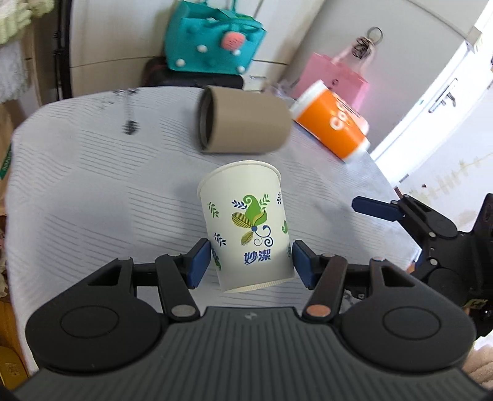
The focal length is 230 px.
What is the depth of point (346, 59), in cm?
81.6
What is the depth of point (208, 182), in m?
0.147
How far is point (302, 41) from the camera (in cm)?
100.6
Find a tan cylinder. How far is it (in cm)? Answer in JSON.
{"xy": [237, 121], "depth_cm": 22.8}
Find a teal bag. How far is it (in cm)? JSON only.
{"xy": [206, 39], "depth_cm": 56.9}
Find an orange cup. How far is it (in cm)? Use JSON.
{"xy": [317, 110], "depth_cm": 34.1}
